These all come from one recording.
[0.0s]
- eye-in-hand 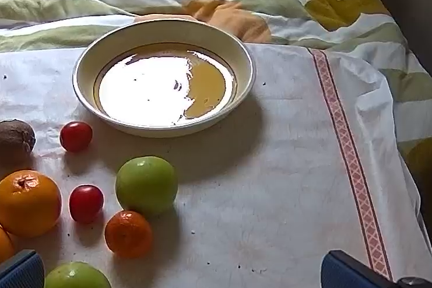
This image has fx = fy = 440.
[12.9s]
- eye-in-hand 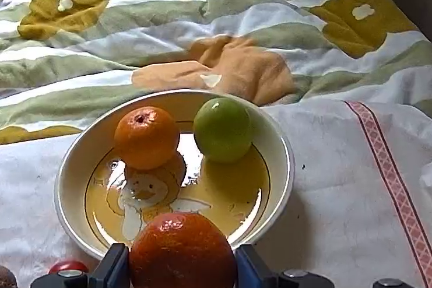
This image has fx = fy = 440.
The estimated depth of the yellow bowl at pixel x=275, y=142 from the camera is 14.5 inches.
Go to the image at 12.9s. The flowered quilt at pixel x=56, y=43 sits 37.3 inches from the camera.
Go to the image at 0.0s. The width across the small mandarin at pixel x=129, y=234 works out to 1.6 inches.
